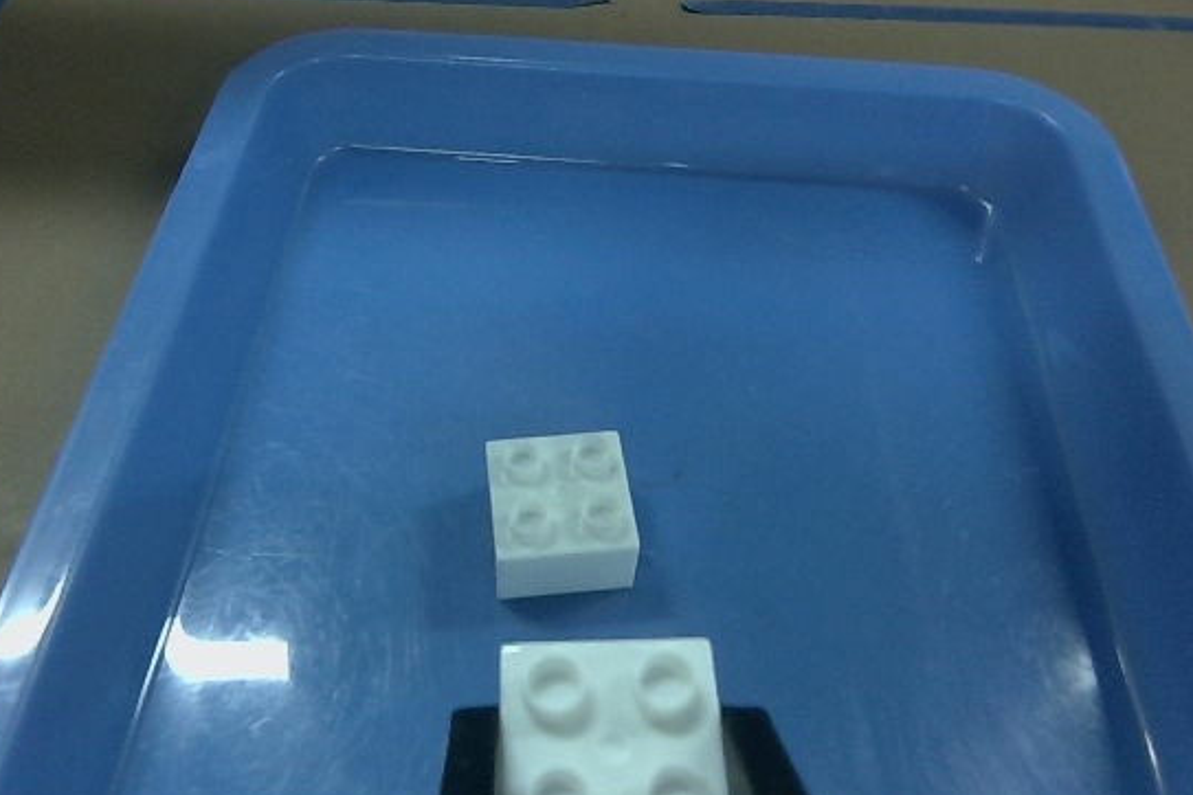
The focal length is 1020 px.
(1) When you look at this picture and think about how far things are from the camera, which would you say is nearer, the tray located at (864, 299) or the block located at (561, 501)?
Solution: block
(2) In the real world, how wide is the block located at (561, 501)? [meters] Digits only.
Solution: 0.031
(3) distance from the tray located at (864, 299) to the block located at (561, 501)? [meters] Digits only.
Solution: 0.123
